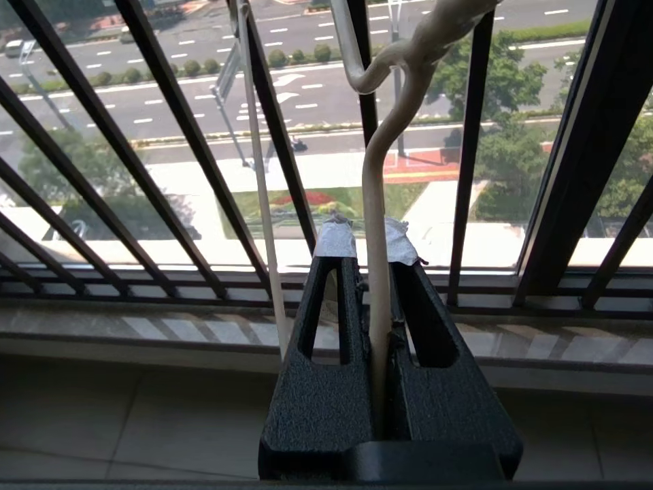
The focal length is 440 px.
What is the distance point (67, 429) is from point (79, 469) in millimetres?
142

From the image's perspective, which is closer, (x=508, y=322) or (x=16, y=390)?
(x=508, y=322)

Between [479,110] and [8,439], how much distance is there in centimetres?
160.9

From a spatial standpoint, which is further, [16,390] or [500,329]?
[16,390]

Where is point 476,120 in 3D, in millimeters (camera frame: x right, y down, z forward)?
(208, -173, 610)

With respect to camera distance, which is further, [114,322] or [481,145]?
[114,322]

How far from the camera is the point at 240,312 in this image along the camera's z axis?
3.670ft

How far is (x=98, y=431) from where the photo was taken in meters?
1.30

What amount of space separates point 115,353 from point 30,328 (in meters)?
0.26

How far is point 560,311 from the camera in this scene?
2.878 feet

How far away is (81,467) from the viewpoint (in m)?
1.24

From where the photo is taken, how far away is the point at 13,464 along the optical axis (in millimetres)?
1288

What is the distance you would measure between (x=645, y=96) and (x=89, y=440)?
1.53 metres

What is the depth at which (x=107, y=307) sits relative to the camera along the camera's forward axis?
1.22m

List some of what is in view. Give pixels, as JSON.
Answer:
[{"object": "thin white hanger", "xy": [376, 170]}]

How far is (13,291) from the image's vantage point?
122.9 cm

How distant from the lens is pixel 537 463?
1.01 metres

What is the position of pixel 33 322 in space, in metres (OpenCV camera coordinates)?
(-0.839, 0.221, 1.246)
